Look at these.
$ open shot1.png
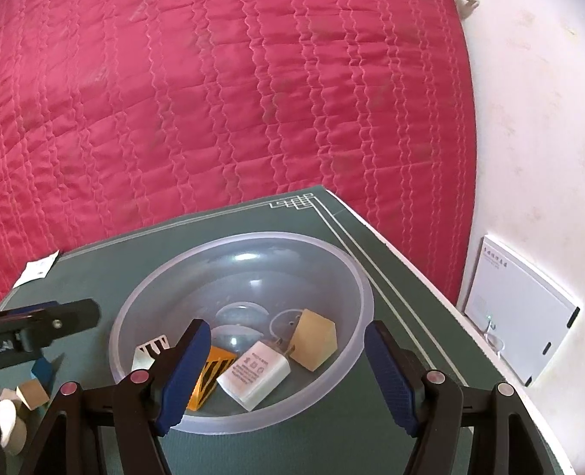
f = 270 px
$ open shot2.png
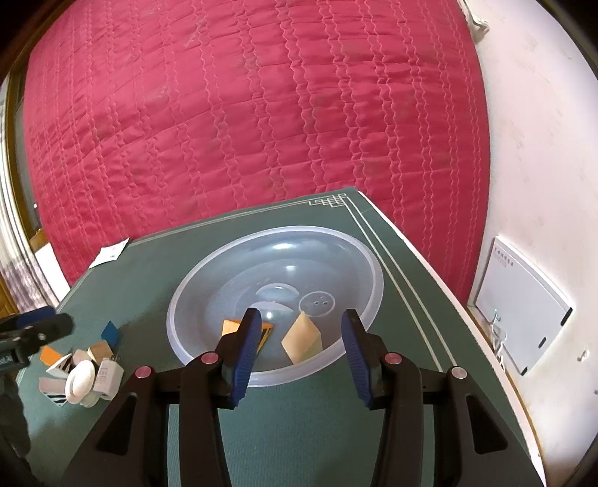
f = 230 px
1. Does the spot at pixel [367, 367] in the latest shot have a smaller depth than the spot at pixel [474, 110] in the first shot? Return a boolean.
True
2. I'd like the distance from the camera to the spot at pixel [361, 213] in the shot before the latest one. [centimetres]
58.8 centimetres
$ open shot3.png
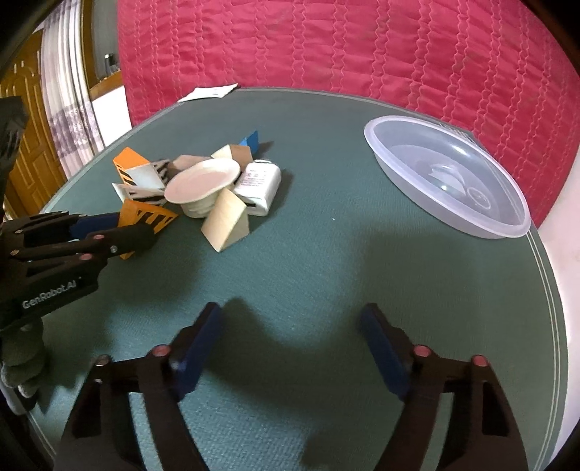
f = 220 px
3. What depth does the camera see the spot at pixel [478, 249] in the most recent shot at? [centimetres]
15.1 centimetres
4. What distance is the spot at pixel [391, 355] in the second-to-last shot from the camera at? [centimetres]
7.7 centimetres
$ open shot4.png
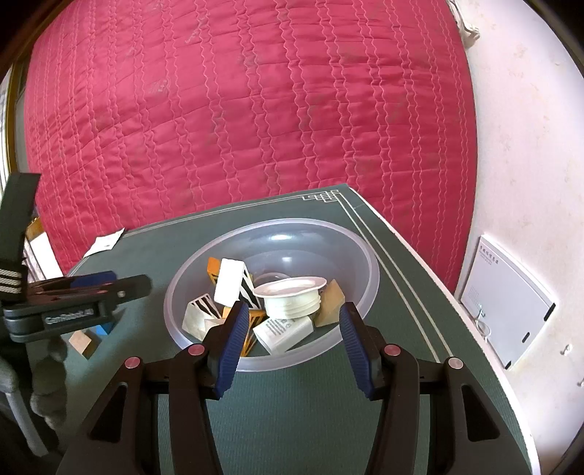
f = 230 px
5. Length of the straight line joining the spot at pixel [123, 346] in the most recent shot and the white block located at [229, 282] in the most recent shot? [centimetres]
16.9 centimetres
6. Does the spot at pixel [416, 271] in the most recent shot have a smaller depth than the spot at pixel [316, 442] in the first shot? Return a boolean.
False
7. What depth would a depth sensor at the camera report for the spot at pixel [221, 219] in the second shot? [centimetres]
50.8 centimetres
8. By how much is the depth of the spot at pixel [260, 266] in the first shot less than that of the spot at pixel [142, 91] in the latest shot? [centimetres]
8.3 centimetres
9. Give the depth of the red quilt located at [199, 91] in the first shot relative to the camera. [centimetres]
42.6 centimetres
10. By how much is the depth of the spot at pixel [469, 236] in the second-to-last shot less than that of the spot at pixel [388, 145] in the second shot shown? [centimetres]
32.5 centimetres
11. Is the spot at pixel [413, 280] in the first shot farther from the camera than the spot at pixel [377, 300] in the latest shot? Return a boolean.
True
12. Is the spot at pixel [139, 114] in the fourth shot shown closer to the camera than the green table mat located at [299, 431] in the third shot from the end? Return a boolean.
False
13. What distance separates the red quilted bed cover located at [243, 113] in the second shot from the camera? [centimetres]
43.5 centimetres
